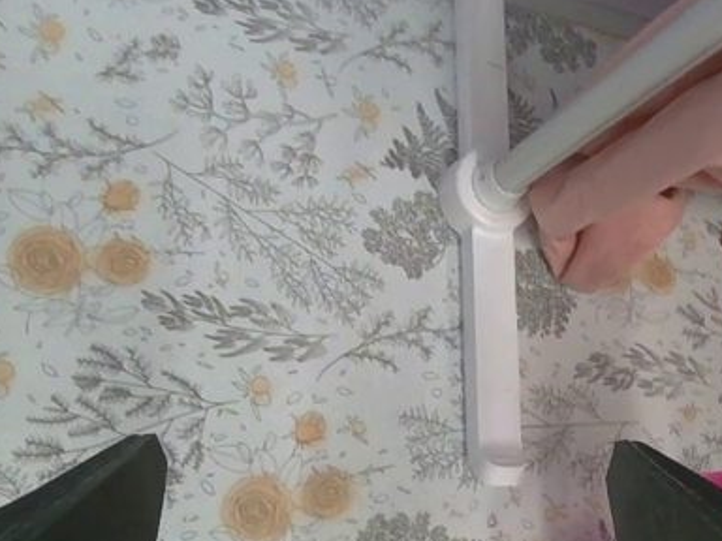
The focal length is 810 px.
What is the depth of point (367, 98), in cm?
52.6
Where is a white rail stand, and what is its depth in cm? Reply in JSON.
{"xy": [487, 211], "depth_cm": 50.9}
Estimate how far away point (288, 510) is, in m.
0.465
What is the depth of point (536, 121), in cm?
56.7
